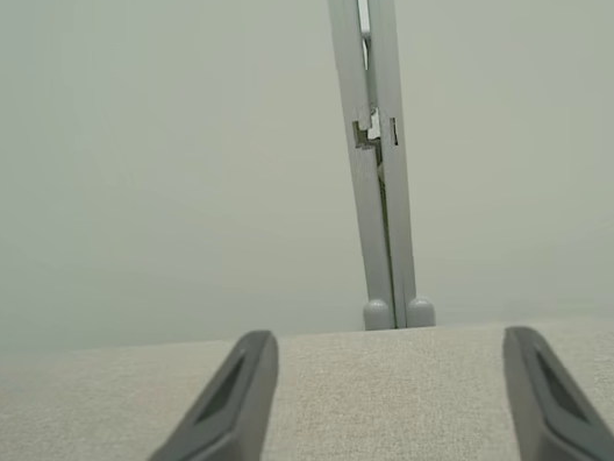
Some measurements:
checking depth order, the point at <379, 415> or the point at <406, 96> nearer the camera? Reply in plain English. The point at <379, 415> sits closer.
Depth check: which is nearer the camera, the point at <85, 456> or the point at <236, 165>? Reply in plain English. It's the point at <85, 456>.
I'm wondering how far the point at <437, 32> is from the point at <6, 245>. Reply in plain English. I get 0.713 metres.
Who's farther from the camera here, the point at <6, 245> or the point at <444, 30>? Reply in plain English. My answer is the point at <6, 245>.
